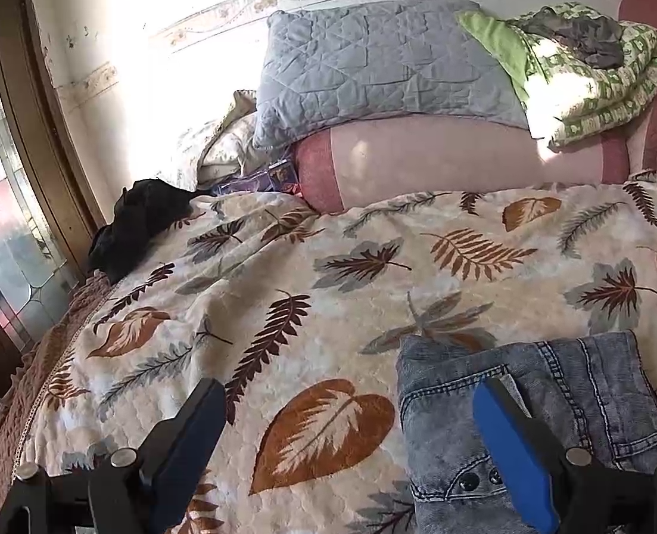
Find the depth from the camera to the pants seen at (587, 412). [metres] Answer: 0.228
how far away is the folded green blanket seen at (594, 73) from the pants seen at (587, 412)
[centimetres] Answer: 66.6
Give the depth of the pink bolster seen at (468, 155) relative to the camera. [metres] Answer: 0.715
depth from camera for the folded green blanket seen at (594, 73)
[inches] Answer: 20.1
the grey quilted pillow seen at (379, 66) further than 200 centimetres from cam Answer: No
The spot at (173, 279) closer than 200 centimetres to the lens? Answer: Yes
